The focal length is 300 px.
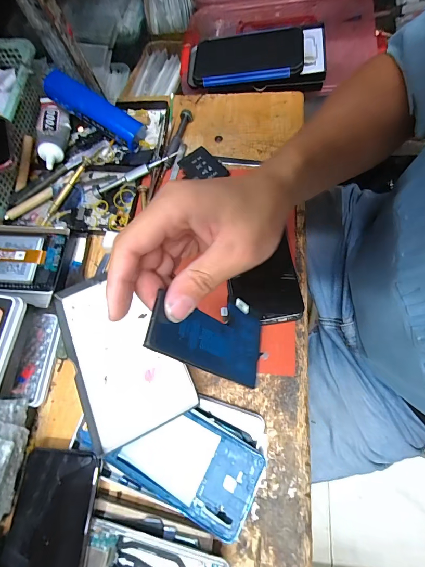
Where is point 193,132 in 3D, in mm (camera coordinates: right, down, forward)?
(-27, -213, 419)

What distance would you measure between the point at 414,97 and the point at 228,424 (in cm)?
37.2

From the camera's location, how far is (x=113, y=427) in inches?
11.63

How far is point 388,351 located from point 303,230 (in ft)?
0.580

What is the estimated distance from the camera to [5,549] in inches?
11.70

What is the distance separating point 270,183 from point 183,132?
0.872ft

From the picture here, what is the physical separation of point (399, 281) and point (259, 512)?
26.5 centimetres

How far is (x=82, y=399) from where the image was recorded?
0.303 metres

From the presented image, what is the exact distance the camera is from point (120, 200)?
0.398 metres

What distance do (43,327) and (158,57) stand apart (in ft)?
1.784

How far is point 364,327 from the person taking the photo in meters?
0.396

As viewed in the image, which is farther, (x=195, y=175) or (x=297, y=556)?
(x=195, y=175)

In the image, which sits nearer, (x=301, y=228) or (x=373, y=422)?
(x=301, y=228)

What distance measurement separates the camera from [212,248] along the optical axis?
0.640ft

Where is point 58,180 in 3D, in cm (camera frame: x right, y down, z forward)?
(-20.4, -13.7, 40.0)

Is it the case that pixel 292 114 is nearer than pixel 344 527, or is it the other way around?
pixel 292 114

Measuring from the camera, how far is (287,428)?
304 millimetres

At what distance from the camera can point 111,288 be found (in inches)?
7.09

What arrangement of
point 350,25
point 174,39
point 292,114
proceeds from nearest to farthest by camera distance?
point 292,114 < point 350,25 < point 174,39

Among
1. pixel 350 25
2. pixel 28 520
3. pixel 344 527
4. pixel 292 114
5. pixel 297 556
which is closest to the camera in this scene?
pixel 297 556

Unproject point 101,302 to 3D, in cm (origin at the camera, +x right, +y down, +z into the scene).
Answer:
(-12.6, 2.1, 34.5)

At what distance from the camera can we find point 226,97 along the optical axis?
0.431 metres

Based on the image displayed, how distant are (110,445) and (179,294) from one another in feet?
0.629
